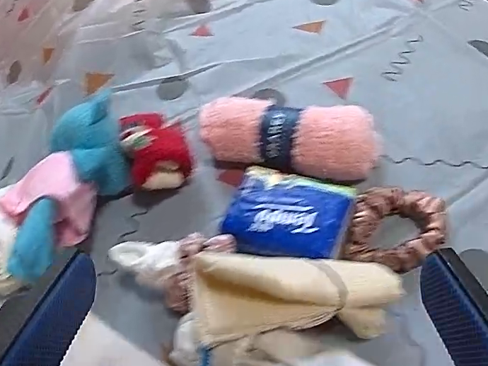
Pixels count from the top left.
Against the cream folded cloth at (295, 293), in depth from the camera, the pink rolled towel at (287, 130) is farther.
To place the blue-pink plush at (69, 168) at the blue tissue pack, the robot would have to move it horizontally to the right in the image.
Taking the cream folded cloth at (295, 293) as reference, the red plush at (157, 159) appears on the left side in the photo.
Carrying the blue-pink plush at (69, 168) to the pink rolled towel at (287, 130) means a horizontal move to the right in the frame.
The blue tissue pack is placed, relative to the brown scrunchie, to the left in this shot.
In image terms, the vertical direction the cream folded cloth at (295, 293) must move to reach the blue tissue pack is up.
Vertical direction of the cream folded cloth at (295, 293) from the pink rolled towel at (287, 130) in the frame: down
Pushing the cream folded cloth at (295, 293) to the red plush at (157, 159) moves it, in depth from the camera, farther
